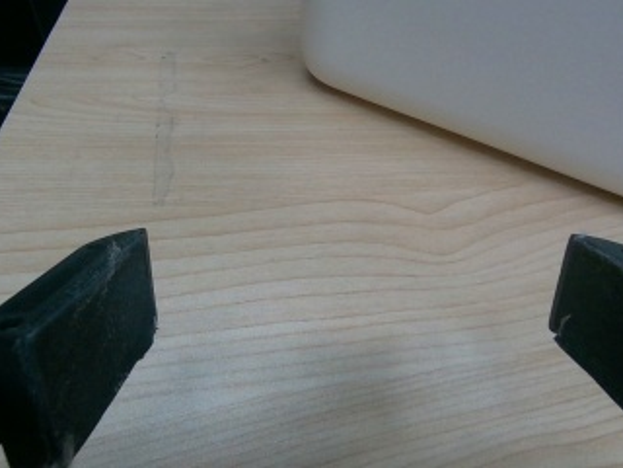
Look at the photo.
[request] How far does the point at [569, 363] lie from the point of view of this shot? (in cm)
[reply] 14.6 centimeters from the camera.
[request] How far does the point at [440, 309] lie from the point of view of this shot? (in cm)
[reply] 15.8 centimeters from the camera.
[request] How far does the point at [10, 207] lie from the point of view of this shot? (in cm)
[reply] 17.8 centimeters from the camera.
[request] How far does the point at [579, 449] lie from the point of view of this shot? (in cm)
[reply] 12.6 centimeters from the camera.
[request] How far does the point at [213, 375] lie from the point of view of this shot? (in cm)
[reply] 13.5 centimeters from the camera.
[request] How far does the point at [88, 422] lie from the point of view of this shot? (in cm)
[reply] 6.8 centimeters from the camera.
